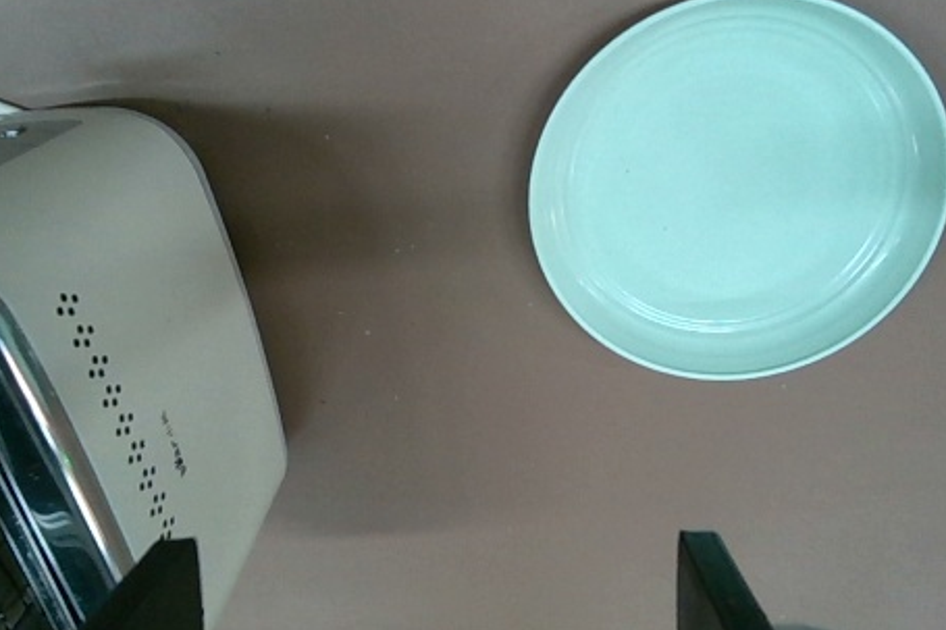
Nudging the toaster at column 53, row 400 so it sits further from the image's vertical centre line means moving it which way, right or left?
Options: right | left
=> left
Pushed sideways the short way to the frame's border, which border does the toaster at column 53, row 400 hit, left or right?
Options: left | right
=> left
